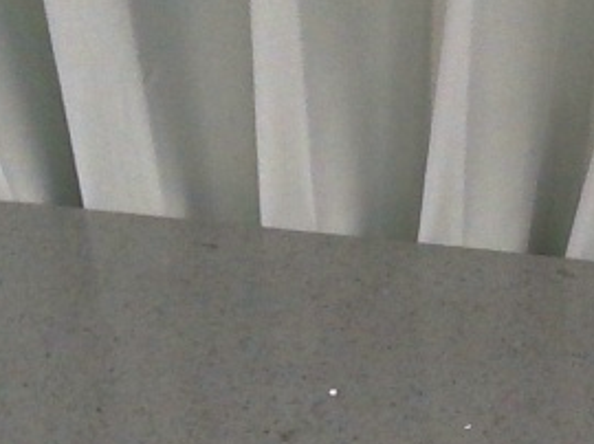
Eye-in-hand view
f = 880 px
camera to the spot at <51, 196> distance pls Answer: approx. 81.8 centimetres
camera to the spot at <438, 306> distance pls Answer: approx. 61.7 centimetres
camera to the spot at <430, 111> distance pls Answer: approx. 66.5 centimetres
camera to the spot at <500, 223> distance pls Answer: approx. 67.3 centimetres
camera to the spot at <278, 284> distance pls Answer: approx. 66.0 centimetres
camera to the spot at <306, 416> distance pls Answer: approx. 51.3 centimetres
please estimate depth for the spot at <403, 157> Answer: approx. 69.4 centimetres
